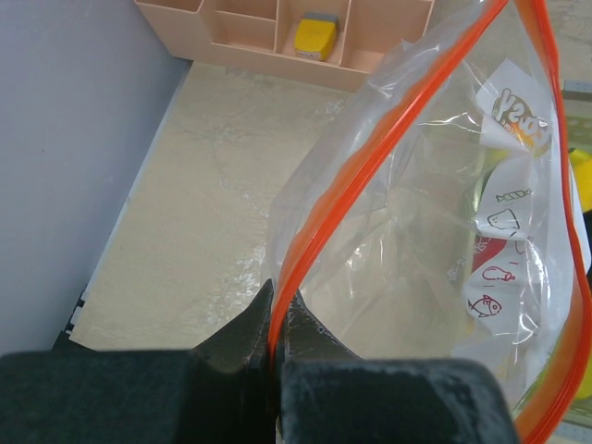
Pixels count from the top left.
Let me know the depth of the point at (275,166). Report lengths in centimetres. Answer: 43.1 cm
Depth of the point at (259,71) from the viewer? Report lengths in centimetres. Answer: 46.3 cm
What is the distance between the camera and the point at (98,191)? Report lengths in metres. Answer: 0.444 m
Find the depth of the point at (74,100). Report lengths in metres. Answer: 0.380 m
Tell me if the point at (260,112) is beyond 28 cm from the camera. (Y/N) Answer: Y
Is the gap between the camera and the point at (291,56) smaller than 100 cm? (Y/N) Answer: Y
